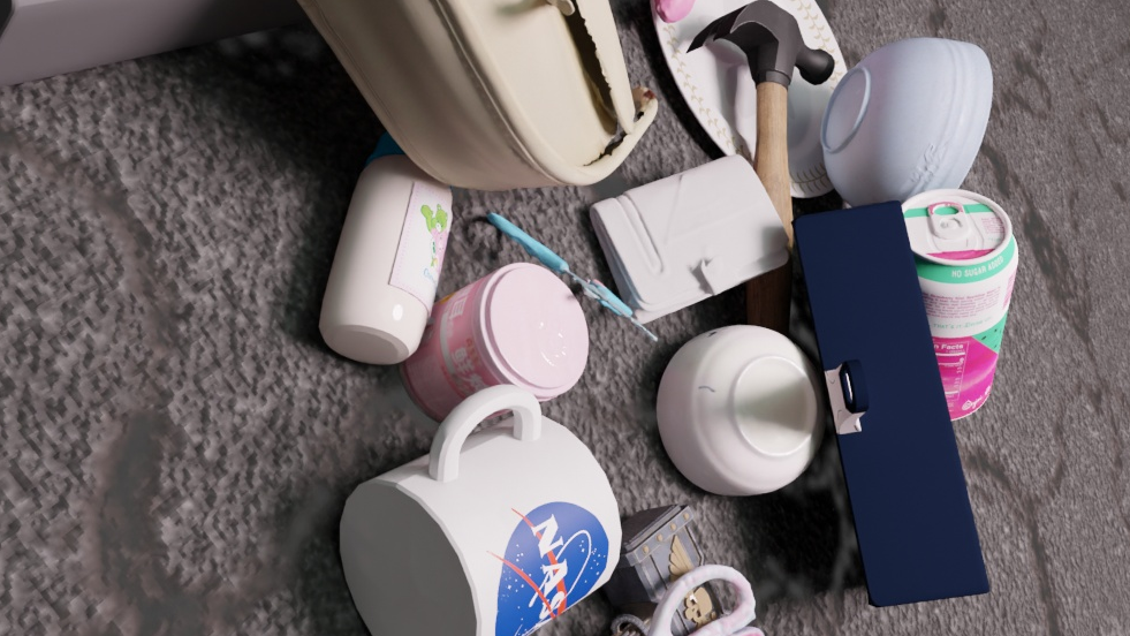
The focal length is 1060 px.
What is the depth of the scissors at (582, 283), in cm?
57.6
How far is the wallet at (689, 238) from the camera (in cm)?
66.2
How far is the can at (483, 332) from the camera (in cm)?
52.5
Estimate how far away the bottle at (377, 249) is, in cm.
52.8
